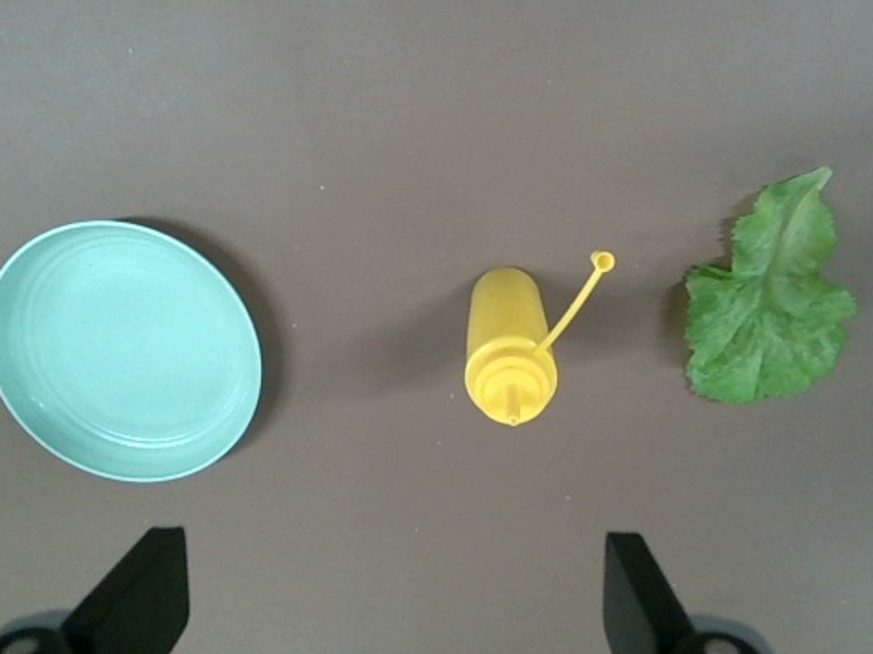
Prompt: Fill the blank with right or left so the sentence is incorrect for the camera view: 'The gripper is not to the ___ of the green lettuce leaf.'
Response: left

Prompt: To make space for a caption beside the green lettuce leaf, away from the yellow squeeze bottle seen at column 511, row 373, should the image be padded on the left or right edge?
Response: right

